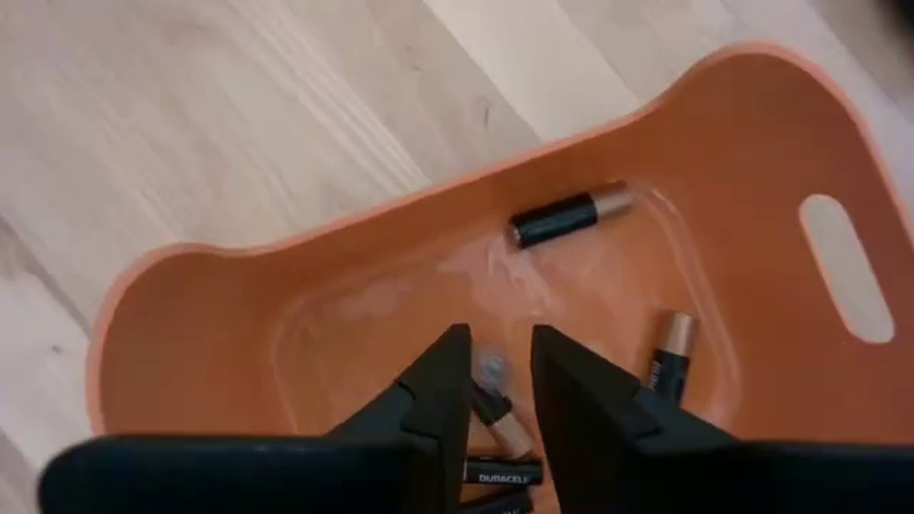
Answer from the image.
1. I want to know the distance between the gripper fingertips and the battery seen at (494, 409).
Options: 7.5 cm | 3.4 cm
7.5 cm
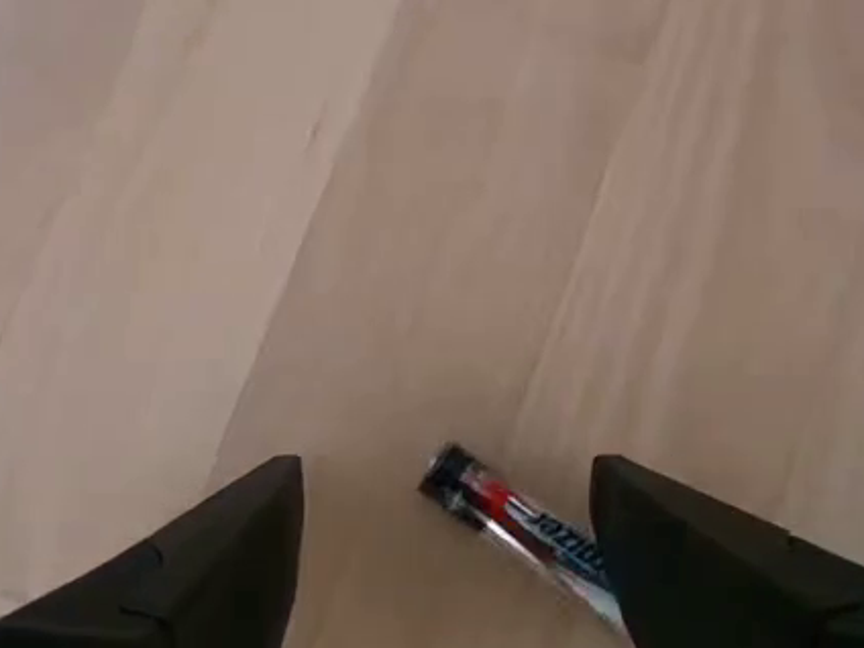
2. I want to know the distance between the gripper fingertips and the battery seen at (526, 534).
1.7 cm
